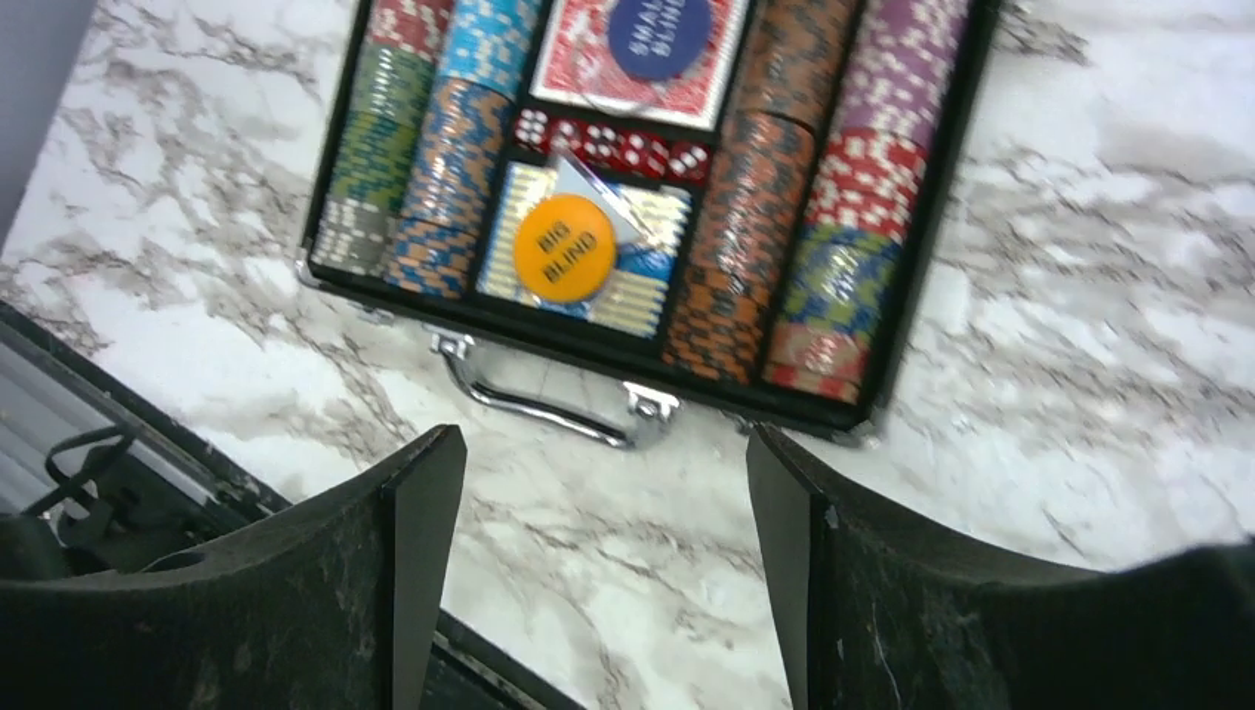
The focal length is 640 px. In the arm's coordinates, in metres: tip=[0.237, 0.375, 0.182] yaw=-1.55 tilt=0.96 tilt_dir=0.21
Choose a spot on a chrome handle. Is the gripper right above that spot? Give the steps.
Chrome handle: pixel (651, 406)
Spot straight below the gripper: (712, 417)
Gap right in the image ≈ -0.022 m
Gap up in the image ≈ 0.006 m
Image right, in the arm's axes = (cos(yaw), sin(yaw)) = (cos(-1.55), sin(-1.55)) = (0.021, -1.000)
Image up, in the arm's axes = (-sin(yaw), cos(yaw)) = (1.000, 0.021)
Move = gap right * image right + gap up * image up = -0.022 * (0.021, -1.000) + 0.006 * (1.000, 0.021) = (0.006, 0.022) m
New position = tip + move = (0.237, 0.375) + (0.006, 0.022) = (0.243, 0.397) m
Length of the move = sqrt(0.006^2 + 0.022^2) = 0.023 m
Lined up (within 0.02 m)? 0.023 >= 0.02, so no
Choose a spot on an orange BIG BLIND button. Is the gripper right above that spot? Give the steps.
Orange BIG BLIND button: pixel (564, 243)
Spot straight below the gripper: (712, 417)
Gap right in the image ≈ -0.058 m
Gap up in the image ≈ 0.079 m
Image right, in the arm's axes = (cos(yaw), sin(yaw)) = (cos(-1.55), sin(-1.55)) = (0.021, -1.000)
Image up, in the arm's axes = (-sin(yaw), cos(yaw)) = (1.000, 0.021)
Move = gap right * image right + gap up * image up = -0.058 * (0.021, -1.000) + 0.079 * (1.000, 0.021) = (0.078, 0.060) m
New position = tip + move = (0.237, 0.375) + (0.078, 0.060) = (0.315, 0.435) m
Length of the move = sqrt(0.078^2 + 0.060^2) = 0.098 m
Lined up (within 0.02 m)? 0.098 >= 0.02, so no
